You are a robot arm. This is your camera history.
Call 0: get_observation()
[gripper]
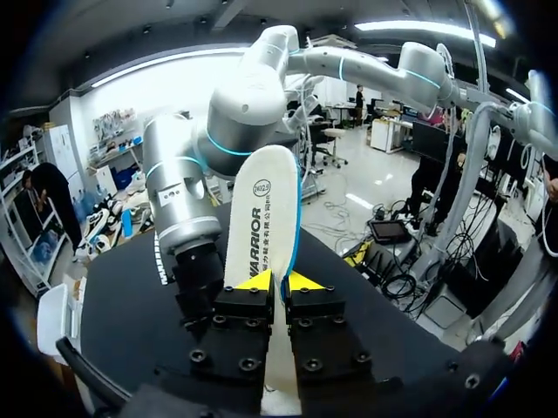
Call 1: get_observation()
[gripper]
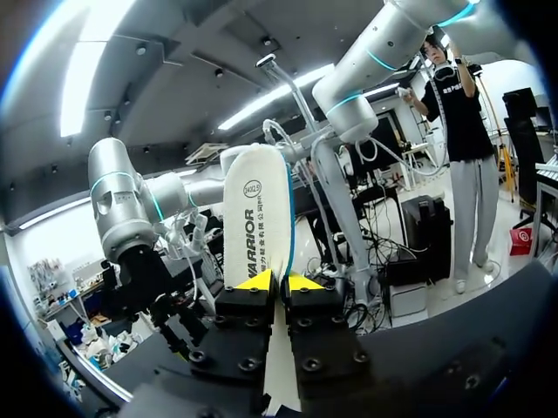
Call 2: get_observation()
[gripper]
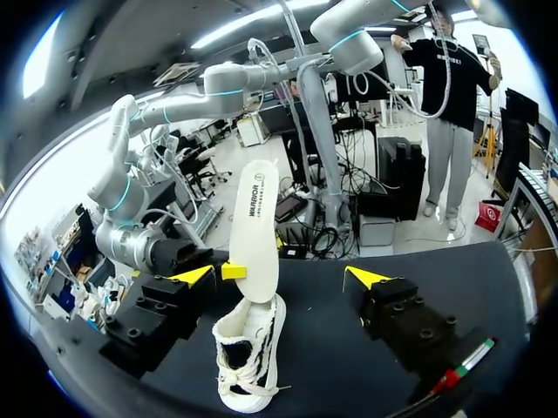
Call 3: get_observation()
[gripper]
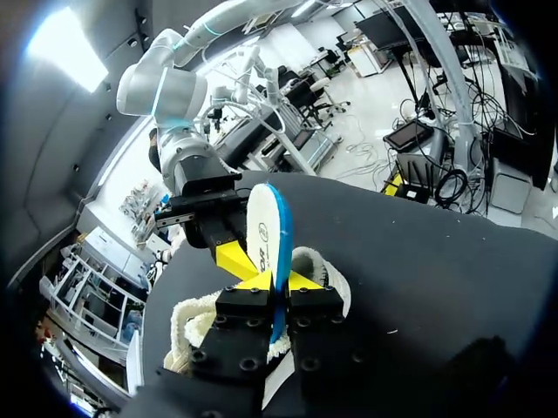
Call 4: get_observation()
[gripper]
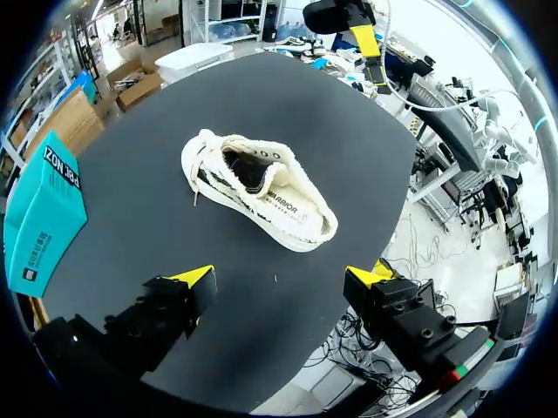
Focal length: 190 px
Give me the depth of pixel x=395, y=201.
337 millimeters
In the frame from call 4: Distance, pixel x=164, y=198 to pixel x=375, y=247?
369 millimeters
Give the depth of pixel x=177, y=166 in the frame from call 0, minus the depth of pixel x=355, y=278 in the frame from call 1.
-851 millimeters
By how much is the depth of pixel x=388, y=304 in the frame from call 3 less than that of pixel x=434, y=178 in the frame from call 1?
2832 millimeters
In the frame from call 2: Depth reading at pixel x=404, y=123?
3045 millimeters
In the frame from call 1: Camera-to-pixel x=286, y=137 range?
1014 millimeters
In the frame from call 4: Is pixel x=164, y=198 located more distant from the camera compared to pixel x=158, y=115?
no
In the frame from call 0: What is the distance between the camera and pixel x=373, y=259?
996 millimeters
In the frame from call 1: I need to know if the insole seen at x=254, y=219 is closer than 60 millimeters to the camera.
no
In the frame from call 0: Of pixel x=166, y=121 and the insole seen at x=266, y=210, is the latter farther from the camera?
no
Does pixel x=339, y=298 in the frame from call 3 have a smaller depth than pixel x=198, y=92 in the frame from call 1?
yes
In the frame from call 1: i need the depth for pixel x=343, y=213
918 millimeters
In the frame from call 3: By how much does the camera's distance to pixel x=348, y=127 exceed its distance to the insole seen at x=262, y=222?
1839 millimeters
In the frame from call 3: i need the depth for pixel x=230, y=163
1171 millimeters
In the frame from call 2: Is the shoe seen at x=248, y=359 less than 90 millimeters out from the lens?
no
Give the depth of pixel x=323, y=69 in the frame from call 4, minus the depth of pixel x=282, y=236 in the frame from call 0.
898 millimeters
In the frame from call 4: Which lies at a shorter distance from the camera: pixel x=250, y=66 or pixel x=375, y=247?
pixel x=375, y=247
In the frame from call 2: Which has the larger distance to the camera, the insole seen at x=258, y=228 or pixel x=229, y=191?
pixel x=229, y=191
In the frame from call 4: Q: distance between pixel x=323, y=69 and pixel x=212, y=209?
1280 millimeters
